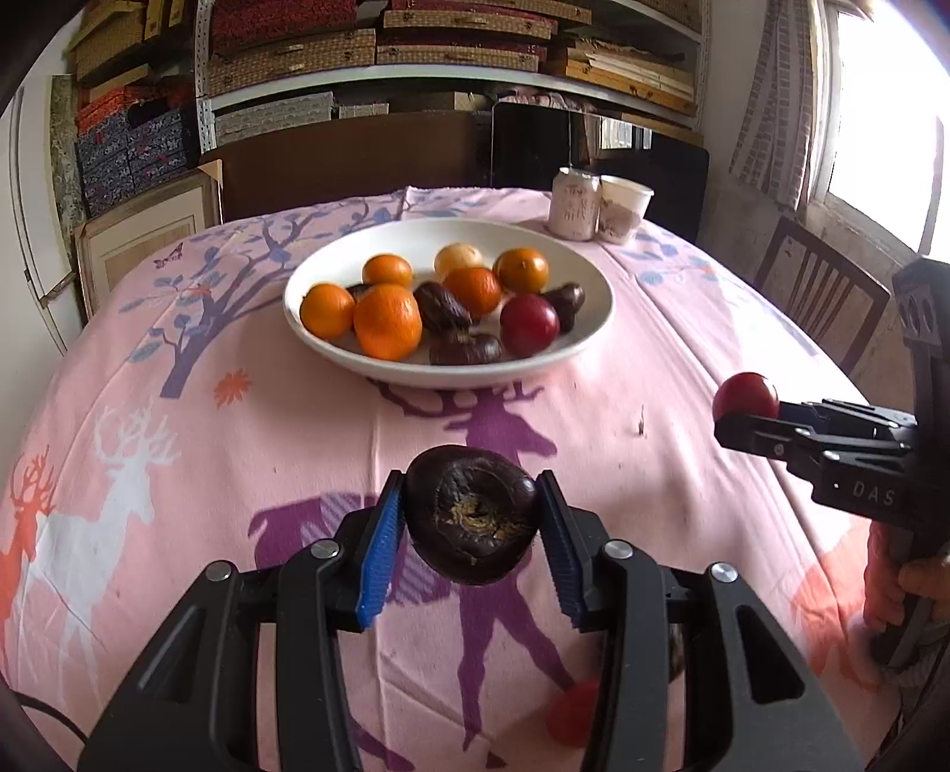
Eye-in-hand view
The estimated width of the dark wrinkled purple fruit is 0.040m.
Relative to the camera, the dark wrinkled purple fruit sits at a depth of 0.100m.
